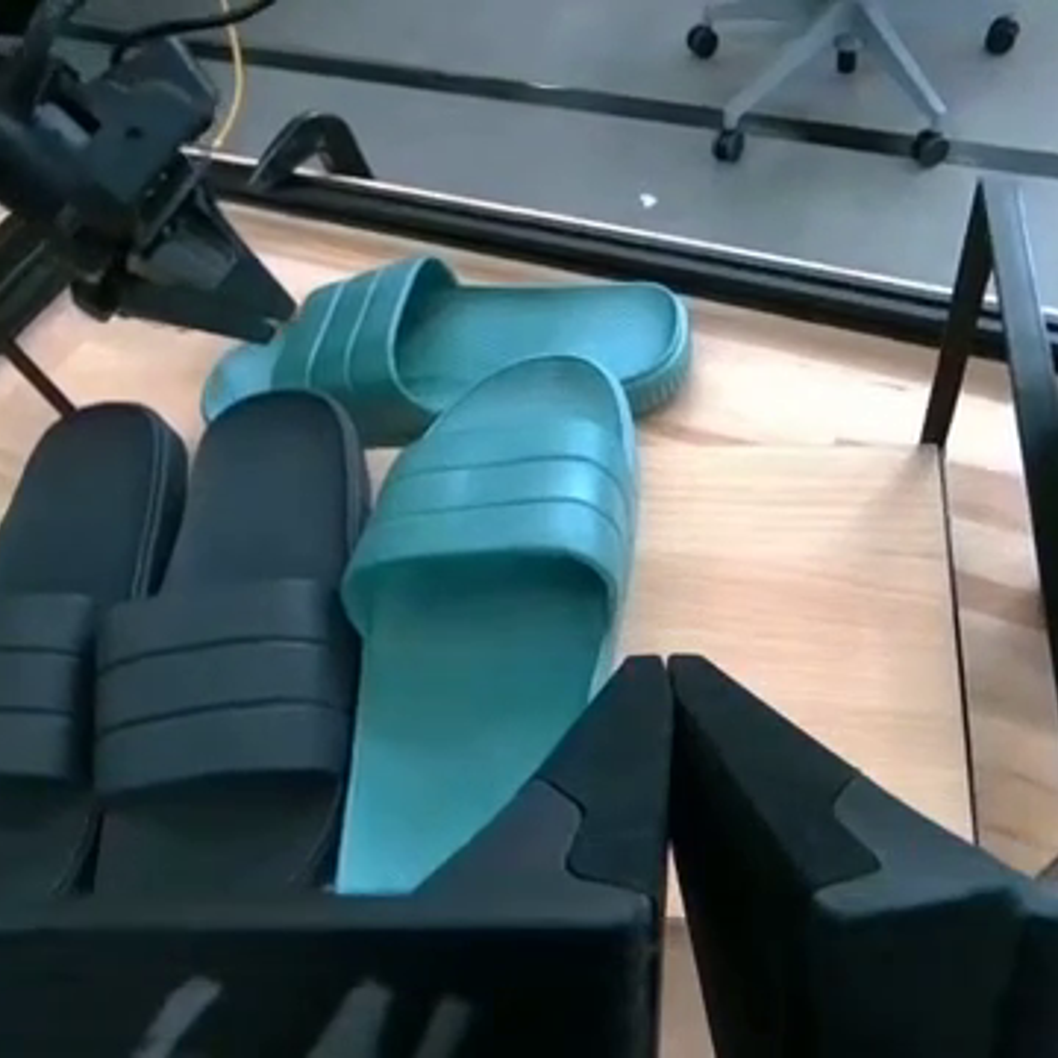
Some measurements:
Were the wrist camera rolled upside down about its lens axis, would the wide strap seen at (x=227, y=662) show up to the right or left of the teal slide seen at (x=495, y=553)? right
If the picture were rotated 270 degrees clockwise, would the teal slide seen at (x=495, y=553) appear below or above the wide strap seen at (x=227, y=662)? above
